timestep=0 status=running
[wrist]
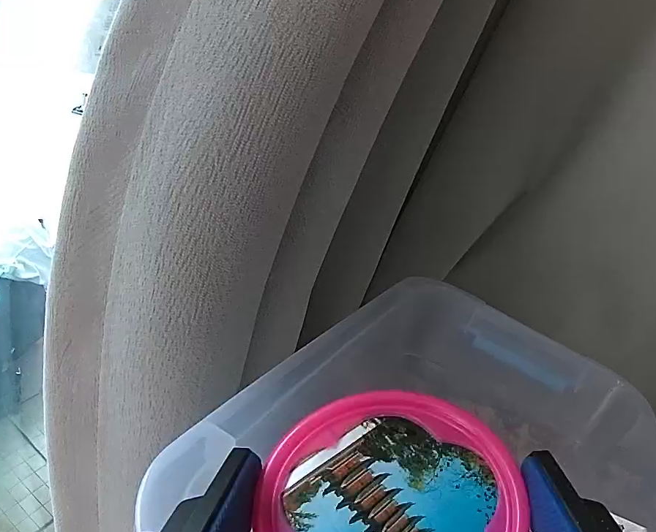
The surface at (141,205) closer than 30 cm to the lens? yes
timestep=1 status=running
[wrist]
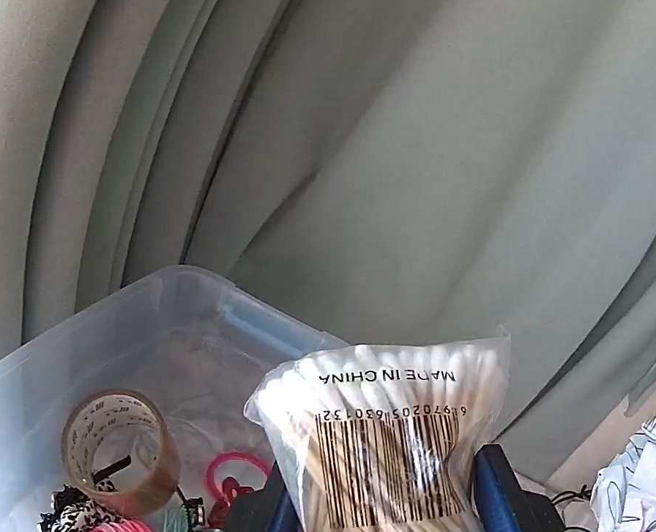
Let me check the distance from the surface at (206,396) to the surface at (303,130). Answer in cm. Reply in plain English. distance from the surface at (206,396) to the surface at (303,130) is roughly 30.8 cm
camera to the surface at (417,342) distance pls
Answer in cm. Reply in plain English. The camera is separated from the surface at (417,342) by 53.0 cm.
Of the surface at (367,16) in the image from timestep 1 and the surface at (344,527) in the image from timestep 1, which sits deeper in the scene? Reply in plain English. Of the pair the surface at (367,16) in the image from timestep 1 and the surface at (344,527) in the image from timestep 1, the one farther out is the surface at (367,16) in the image from timestep 1.
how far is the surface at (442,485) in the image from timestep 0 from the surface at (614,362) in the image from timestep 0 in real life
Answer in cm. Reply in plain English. A string stretched from the surface at (614,362) in the image from timestep 0 to the surface at (442,485) in the image from timestep 0 would measure 42.0 cm.
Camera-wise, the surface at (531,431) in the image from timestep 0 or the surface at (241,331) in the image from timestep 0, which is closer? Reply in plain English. Comparing the surface at (531,431) in the image from timestep 0 with the surface at (241,331) in the image from timestep 0, the nearer to the camera is the surface at (241,331) in the image from timestep 0.
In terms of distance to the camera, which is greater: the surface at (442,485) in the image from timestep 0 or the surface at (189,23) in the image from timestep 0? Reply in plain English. Of the surface at (442,485) in the image from timestep 0 and the surface at (189,23) in the image from timestep 0, the camera is farther from the surface at (189,23) in the image from timestep 0.
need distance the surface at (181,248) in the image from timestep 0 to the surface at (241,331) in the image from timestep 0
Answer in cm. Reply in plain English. Going straight from the surface at (181,248) in the image from timestep 0 to the surface at (241,331) in the image from timestep 0 covers 6.1 cm.
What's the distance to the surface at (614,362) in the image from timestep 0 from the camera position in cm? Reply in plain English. Looking through the camera, the surface at (614,362) in the image from timestep 0 is about 41.1 cm away.
